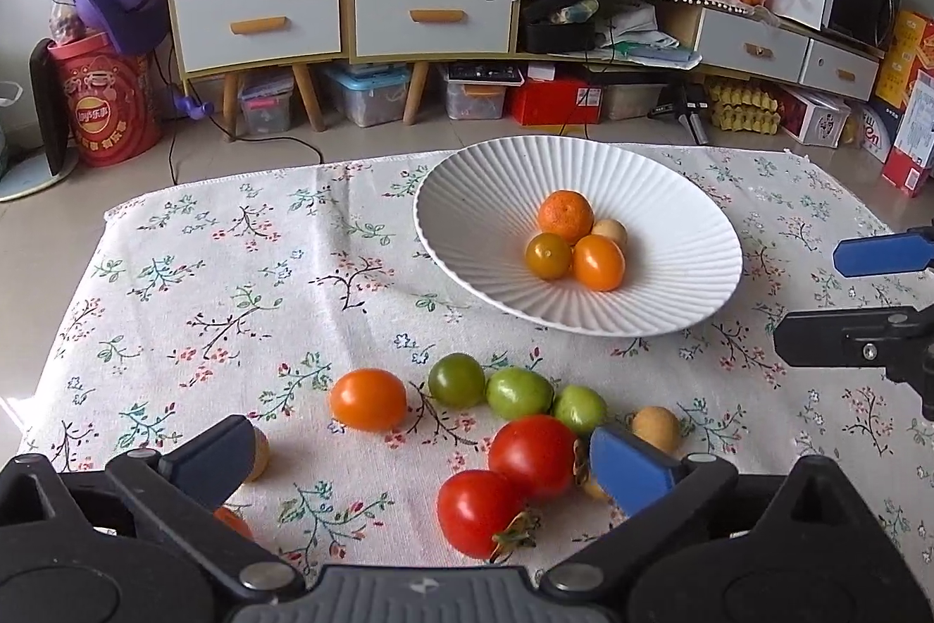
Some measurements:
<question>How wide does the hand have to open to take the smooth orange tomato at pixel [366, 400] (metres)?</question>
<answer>~0.036 m</answer>
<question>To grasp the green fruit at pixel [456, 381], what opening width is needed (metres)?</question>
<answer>~0.028 m</answer>
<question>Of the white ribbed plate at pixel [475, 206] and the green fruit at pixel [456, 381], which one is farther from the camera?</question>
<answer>The white ribbed plate</answer>
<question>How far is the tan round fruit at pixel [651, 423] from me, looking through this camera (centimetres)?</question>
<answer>~22.8 cm</answer>
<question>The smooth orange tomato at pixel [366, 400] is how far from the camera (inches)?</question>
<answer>~9.3 in</answer>
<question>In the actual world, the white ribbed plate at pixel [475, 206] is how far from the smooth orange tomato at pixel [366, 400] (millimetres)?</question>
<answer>~164 mm</answer>
